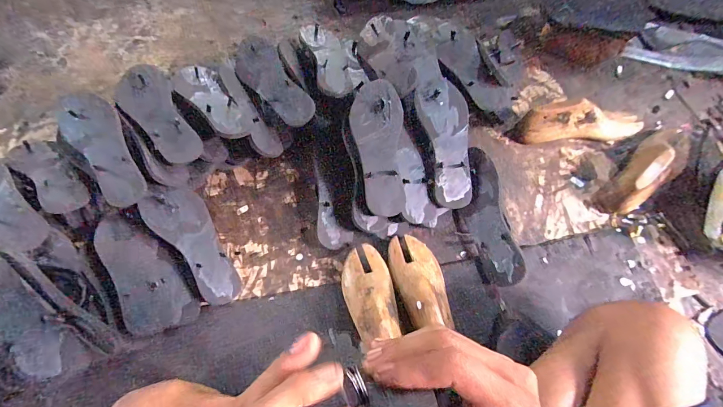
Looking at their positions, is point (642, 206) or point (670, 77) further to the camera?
point (670, 77)

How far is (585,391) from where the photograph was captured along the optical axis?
15.43 inches

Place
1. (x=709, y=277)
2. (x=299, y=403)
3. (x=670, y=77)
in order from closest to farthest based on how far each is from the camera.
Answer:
(x=299, y=403) → (x=709, y=277) → (x=670, y=77)

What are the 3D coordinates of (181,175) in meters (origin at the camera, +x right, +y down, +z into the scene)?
(-0.316, -0.049, 0.605)

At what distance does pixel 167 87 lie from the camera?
63.6 centimetres

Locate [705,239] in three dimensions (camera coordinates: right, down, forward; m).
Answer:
(0.583, 0.062, 0.592)

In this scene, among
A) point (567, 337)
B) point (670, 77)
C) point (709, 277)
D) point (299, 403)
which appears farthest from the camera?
point (670, 77)

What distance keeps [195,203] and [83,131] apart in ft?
0.746

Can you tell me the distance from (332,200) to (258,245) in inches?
6.64

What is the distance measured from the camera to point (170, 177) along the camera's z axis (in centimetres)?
59.4

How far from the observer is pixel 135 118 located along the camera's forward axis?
60.4 centimetres

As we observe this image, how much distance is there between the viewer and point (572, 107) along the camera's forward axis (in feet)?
2.102

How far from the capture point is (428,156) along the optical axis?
60.8cm

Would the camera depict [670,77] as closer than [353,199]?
No

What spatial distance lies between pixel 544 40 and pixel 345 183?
2.003 feet

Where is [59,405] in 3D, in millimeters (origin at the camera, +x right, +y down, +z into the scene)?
(-460, 307, 526)

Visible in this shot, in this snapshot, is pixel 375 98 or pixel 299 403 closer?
pixel 299 403

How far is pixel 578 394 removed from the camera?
1.292 ft

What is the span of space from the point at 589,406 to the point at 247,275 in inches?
20.60

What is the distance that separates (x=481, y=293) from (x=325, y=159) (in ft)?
1.153

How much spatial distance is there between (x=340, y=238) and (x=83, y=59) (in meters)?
0.850

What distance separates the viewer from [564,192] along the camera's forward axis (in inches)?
25.76

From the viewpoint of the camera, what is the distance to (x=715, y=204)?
574 mm
